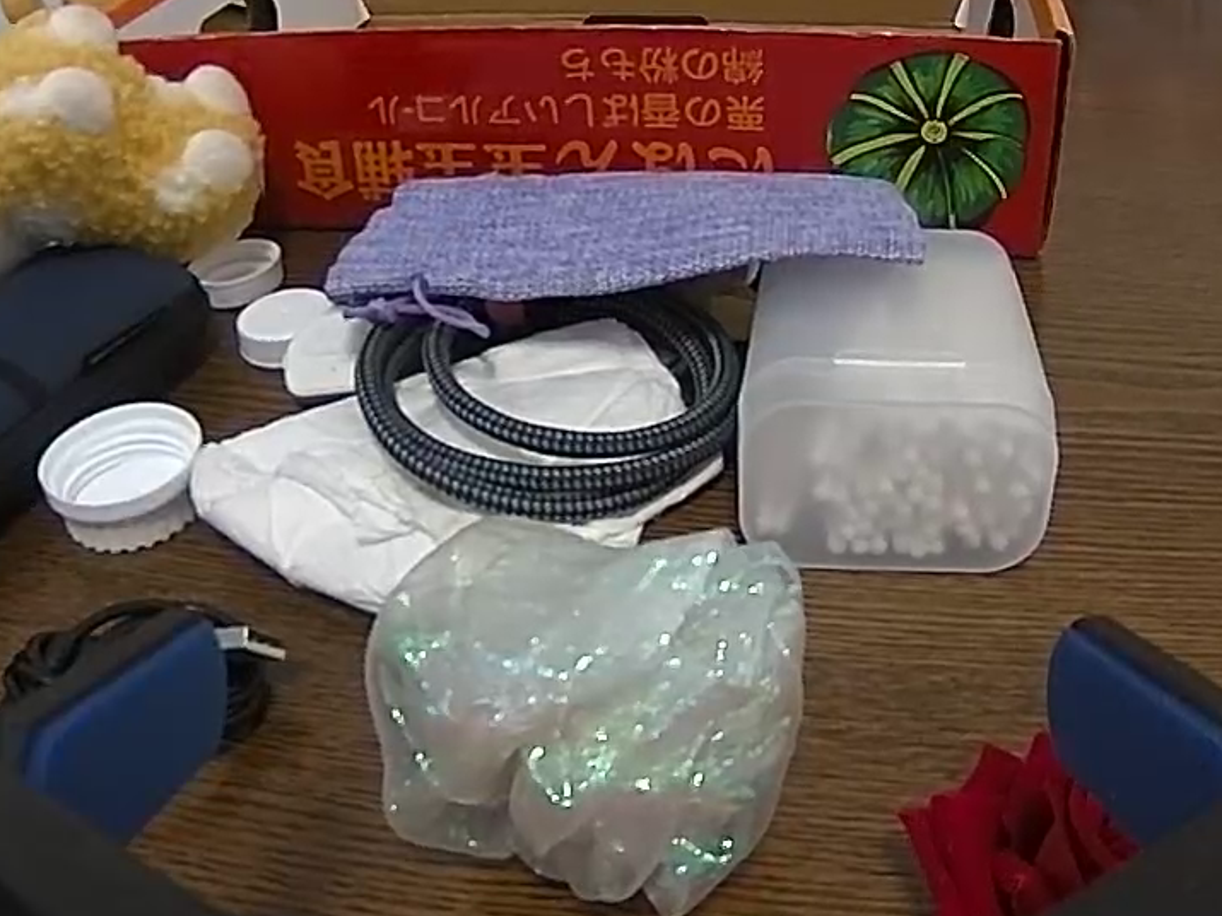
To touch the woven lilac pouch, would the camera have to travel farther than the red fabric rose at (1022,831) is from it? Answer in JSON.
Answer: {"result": "yes"}
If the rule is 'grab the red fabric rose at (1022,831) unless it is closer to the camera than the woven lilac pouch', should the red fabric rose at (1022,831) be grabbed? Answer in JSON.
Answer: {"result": "no"}
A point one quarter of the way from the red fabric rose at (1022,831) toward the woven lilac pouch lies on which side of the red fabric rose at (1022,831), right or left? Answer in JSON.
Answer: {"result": "left"}
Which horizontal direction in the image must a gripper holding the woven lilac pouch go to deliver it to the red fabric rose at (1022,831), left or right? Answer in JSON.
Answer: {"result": "right"}
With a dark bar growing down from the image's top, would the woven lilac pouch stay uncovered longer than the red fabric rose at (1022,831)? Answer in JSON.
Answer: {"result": "no"}
